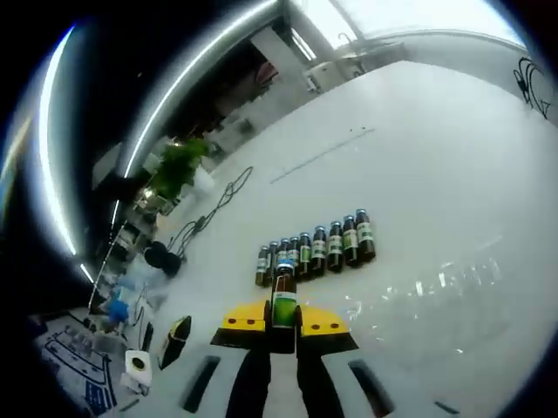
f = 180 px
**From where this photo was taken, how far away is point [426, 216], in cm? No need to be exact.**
It's roughly 18 centimeters from the lens.

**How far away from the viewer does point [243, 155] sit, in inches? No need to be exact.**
It's about 33 inches away.

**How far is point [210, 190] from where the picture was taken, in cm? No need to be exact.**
The camera is 83 centimeters from point [210, 190].

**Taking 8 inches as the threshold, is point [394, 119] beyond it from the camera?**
Yes.

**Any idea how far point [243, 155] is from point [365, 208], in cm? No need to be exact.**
That's roughly 74 centimeters.

